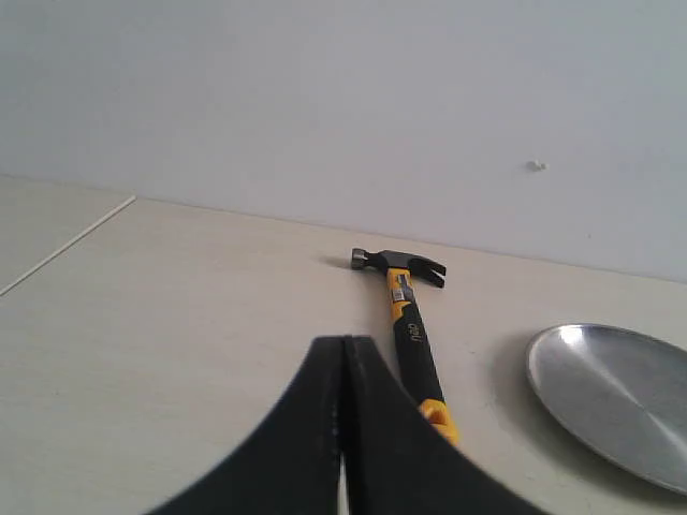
hammer pixel = 406,334
camera depth of the plate (cm) = 45
